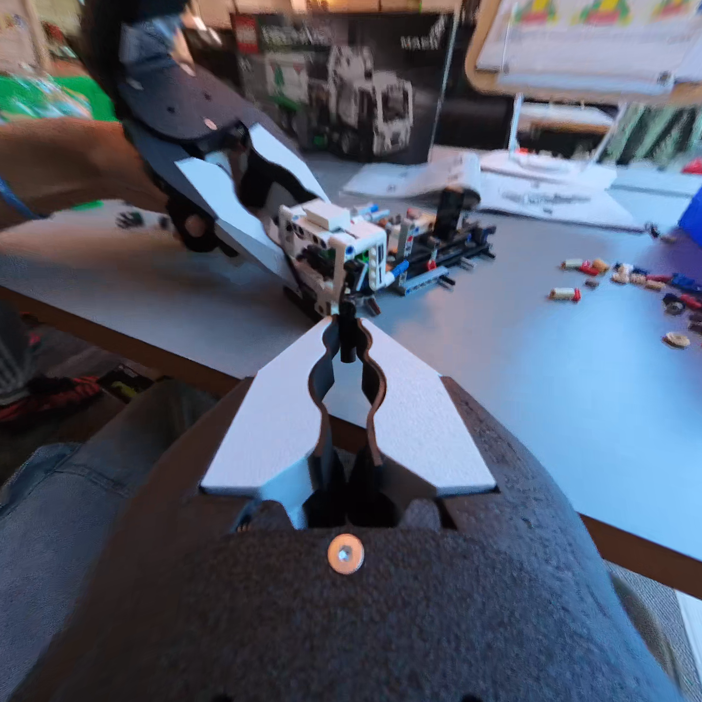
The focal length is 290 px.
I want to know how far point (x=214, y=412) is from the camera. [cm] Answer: Looks like 8.2 cm.
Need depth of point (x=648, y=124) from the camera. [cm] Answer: Around 243.8 cm.
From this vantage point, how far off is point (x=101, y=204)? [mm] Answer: That's 362 mm.
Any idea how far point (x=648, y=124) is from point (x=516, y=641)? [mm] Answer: I'd say 3920 mm.
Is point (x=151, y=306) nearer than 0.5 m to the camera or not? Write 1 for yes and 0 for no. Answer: 1
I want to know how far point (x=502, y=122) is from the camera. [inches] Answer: Point (x=502, y=122) sits about 46.8 in away.
